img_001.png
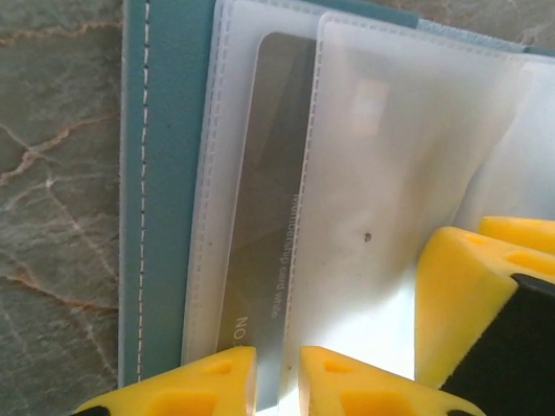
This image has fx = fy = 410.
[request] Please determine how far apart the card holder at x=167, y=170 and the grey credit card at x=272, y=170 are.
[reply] roughly 2 cm
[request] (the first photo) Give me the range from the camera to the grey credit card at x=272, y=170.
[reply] roughly 8 cm
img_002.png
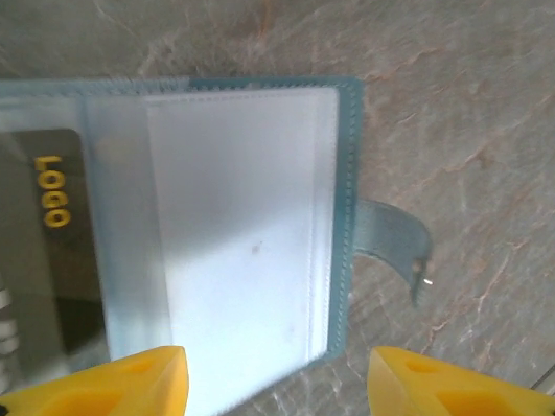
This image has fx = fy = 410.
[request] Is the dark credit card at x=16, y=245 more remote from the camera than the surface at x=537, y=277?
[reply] no
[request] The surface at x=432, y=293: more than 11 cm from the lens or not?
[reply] yes
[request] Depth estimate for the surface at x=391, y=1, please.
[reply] roughly 14 cm
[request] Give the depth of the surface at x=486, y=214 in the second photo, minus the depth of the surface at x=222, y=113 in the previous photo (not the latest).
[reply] 15 cm
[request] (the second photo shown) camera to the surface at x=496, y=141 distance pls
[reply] roughly 20 cm
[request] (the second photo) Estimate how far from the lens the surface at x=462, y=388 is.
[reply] roughly 7 cm
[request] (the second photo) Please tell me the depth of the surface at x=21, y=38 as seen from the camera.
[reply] roughly 8 cm
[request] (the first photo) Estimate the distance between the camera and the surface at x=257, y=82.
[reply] roughly 7 cm
